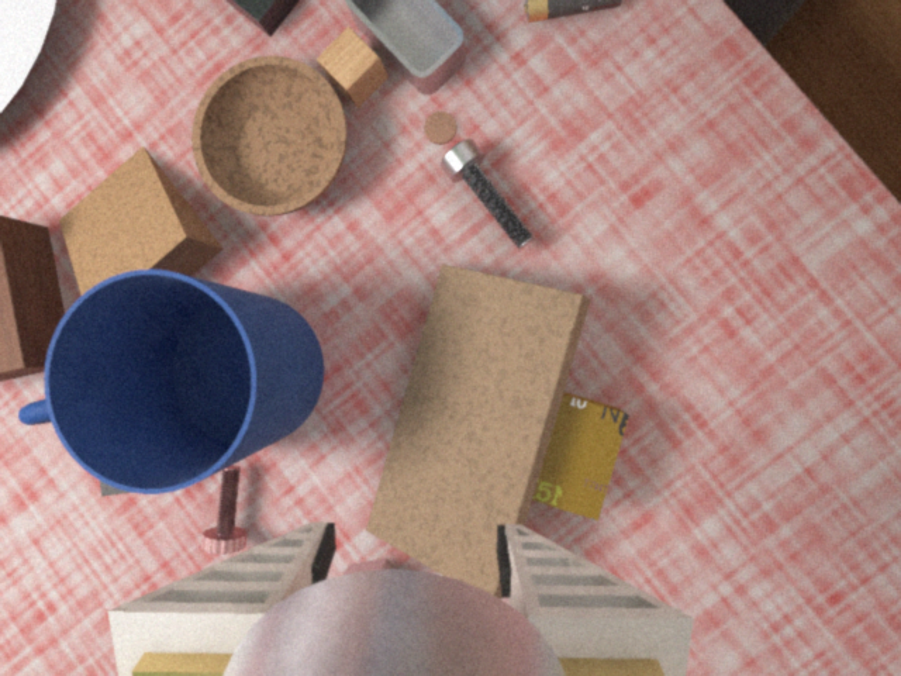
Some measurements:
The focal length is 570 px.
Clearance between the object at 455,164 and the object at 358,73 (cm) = 6.0
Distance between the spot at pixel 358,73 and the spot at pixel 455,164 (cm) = 7.1
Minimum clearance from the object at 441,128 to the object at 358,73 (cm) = 3.3
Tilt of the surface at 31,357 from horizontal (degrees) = 90
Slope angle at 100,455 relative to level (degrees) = 89
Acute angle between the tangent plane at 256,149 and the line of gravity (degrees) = 90
